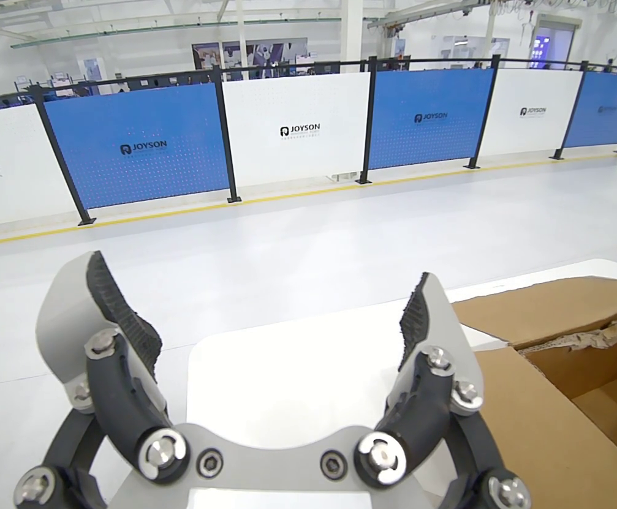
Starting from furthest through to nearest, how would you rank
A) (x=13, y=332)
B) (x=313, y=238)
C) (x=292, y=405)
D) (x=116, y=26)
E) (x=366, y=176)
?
(x=116, y=26), (x=366, y=176), (x=313, y=238), (x=13, y=332), (x=292, y=405)

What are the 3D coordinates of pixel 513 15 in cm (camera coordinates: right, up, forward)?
(581.6, 673.5, 848.9)

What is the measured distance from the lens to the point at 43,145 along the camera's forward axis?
2091mm

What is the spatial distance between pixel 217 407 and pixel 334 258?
1.572 meters

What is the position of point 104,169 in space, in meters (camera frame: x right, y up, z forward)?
(-1.773, 0.747, 2.331)

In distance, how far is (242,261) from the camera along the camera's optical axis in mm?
1894

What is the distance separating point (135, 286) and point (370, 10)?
391.84 inches

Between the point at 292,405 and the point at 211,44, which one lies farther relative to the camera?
the point at 211,44

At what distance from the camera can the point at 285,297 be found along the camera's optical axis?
5.257ft

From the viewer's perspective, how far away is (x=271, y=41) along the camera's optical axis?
26.733 ft

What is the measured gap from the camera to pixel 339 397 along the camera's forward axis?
0.418m

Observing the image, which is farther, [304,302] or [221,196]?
[221,196]

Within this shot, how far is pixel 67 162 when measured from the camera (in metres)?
2.207

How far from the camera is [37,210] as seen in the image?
2.275m

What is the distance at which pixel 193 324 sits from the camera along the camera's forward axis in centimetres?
141.2

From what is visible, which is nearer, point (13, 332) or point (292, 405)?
point (292, 405)

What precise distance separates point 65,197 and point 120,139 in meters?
0.744

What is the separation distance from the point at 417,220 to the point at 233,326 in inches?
65.62

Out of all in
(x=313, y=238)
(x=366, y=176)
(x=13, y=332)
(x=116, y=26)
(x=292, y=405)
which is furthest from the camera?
(x=116, y=26)

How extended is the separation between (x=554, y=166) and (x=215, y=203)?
152.88 inches

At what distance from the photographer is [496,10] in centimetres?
828.6

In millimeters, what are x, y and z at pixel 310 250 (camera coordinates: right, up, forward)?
(15, 28, 2014)

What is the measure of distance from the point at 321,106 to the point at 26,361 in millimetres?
2814
